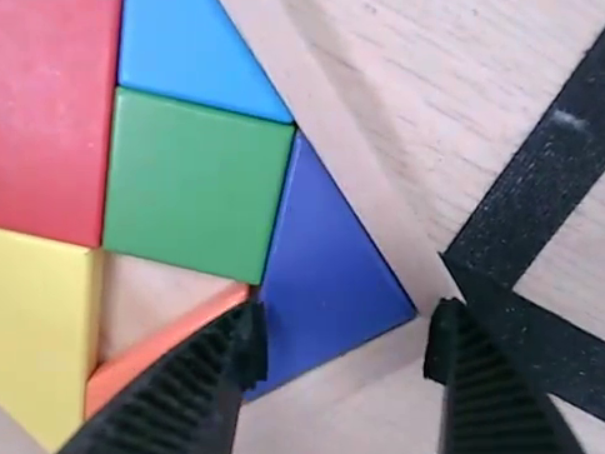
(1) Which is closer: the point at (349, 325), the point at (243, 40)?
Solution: The point at (243, 40).
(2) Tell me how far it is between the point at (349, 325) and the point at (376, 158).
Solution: About 3.8 cm.
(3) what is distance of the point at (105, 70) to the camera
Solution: About 11.0 cm.
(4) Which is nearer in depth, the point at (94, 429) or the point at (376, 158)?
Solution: The point at (94, 429).
